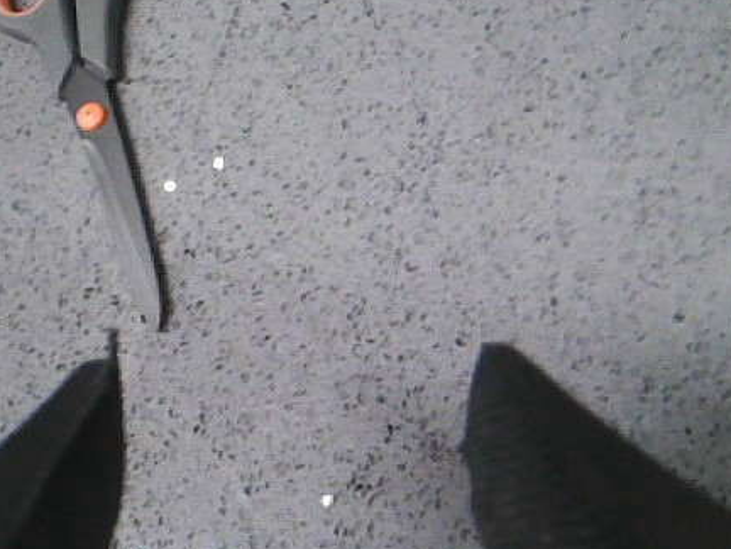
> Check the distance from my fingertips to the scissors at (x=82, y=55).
~8.3 in
